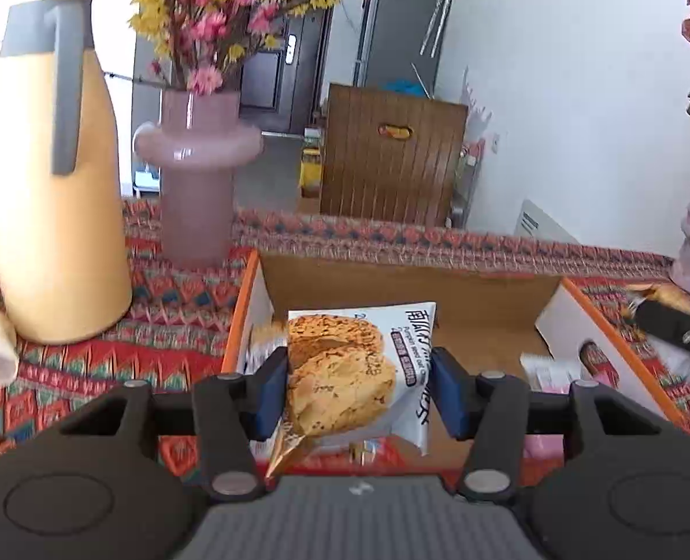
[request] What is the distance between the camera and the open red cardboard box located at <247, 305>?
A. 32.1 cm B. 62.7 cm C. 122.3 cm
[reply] A
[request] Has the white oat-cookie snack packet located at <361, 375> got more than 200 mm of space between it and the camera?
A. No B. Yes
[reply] A
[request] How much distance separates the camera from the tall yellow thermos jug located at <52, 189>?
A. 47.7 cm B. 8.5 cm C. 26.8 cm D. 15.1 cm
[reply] C
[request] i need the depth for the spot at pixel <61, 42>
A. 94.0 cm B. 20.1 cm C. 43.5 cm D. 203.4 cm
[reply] B
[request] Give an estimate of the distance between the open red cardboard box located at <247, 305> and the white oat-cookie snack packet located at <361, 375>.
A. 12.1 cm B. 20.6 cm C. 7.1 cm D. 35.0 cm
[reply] B
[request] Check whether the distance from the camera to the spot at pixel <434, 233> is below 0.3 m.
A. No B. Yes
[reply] A
